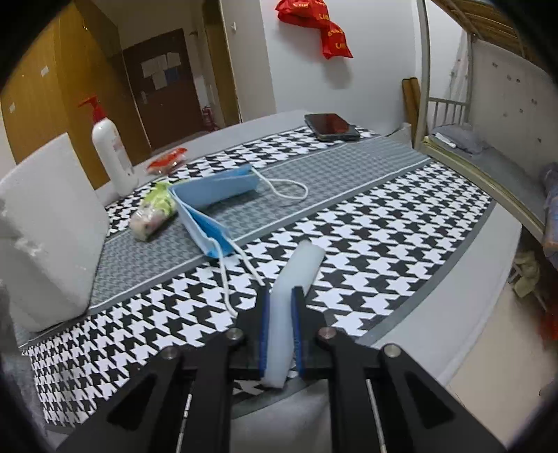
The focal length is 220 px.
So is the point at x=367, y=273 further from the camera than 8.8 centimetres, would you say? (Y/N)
Y
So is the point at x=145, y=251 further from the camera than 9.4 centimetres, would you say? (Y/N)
Y
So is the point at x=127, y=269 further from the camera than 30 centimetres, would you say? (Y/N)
N
